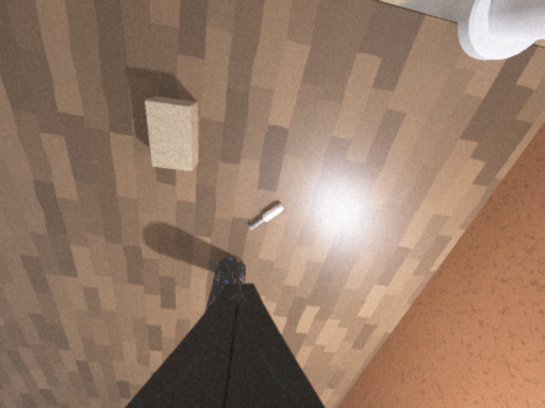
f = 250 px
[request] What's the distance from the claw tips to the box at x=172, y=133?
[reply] About 25.3 cm straight-line.
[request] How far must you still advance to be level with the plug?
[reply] I'd say 25.1 cm.
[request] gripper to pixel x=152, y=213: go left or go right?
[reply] Left!
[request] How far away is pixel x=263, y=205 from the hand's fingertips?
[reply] Close to 29.3 cm.
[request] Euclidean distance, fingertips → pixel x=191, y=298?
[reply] 44.7 cm in a straight line.
